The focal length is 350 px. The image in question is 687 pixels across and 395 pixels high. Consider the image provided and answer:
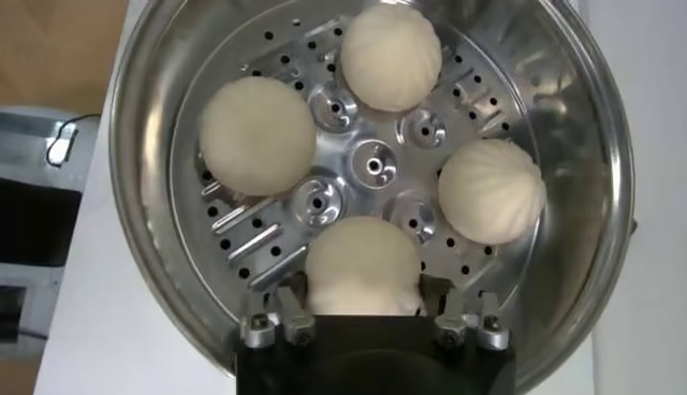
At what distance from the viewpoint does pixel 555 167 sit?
0.241 meters

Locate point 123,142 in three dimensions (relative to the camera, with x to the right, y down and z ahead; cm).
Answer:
(-14.2, -3.6, 22.2)

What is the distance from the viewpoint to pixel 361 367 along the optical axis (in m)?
0.128

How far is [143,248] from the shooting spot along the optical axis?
0.736ft

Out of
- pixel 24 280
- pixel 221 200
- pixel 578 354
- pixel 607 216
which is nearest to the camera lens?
pixel 607 216

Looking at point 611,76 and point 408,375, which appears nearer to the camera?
point 408,375

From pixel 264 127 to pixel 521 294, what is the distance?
0.217 metres

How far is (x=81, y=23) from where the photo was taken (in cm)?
106.7

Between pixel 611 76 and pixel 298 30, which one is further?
pixel 298 30

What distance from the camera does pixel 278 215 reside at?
26.0 centimetres

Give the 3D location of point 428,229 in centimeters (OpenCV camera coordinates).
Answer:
(6.2, 2.3, 26.6)

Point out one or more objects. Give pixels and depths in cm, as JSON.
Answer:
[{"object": "tray", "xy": [370, 166], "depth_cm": 26.9}]

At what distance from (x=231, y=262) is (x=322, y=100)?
0.444ft

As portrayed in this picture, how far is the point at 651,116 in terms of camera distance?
1.284 ft

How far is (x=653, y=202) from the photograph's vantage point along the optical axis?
14.89 inches

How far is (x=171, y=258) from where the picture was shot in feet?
0.764

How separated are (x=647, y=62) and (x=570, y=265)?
1.133ft

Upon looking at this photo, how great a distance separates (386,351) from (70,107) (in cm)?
126.0
